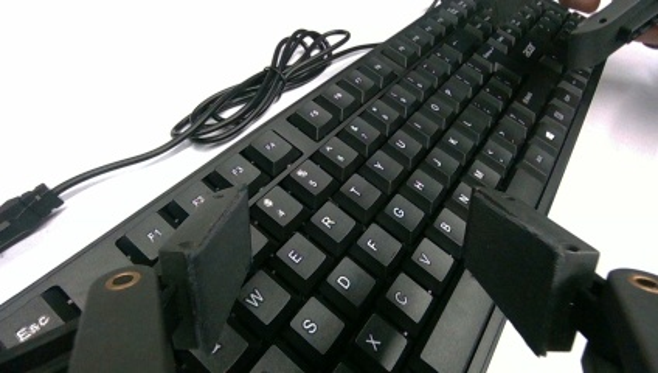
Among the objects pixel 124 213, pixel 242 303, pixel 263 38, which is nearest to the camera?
pixel 242 303

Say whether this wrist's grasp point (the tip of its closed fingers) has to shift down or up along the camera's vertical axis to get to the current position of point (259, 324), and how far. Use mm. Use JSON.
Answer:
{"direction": "down", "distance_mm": 35}

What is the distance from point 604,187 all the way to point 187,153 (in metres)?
0.235

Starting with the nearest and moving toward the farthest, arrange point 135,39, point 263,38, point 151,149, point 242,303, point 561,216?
point 242,303
point 151,149
point 561,216
point 135,39
point 263,38

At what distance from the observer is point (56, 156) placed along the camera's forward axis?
0.146 meters

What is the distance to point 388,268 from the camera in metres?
0.125

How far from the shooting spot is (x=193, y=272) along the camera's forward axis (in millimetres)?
64

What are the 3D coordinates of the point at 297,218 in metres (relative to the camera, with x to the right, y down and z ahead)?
(-0.012, 0.012, 0.128)

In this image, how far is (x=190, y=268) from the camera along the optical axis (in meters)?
0.063

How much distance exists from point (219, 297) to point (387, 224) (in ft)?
0.259

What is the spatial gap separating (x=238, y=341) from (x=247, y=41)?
0.614ft

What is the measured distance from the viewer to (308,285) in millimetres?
116

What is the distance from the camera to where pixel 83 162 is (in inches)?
5.78

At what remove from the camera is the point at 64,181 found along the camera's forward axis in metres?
0.140

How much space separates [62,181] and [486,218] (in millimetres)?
162

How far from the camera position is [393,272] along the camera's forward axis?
0.129 m

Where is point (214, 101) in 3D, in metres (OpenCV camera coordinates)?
(-0.057, -0.042, 0.168)

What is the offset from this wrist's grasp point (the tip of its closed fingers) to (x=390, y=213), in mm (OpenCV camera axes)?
(15, 4, 23)

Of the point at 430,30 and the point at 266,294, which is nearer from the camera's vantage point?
the point at 266,294

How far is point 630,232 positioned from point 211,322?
219mm

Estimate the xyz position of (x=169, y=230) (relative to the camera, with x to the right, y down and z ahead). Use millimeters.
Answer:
(-54, 15, 114)

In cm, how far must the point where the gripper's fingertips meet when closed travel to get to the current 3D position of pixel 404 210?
3.3

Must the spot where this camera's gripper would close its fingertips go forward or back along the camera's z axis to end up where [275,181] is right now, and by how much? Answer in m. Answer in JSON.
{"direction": "forward", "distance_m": 0.024}

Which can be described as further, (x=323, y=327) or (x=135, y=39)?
(x=135, y=39)

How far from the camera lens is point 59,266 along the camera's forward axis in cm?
10.4

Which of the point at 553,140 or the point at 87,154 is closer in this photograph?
the point at 87,154

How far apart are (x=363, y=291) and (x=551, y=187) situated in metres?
0.121
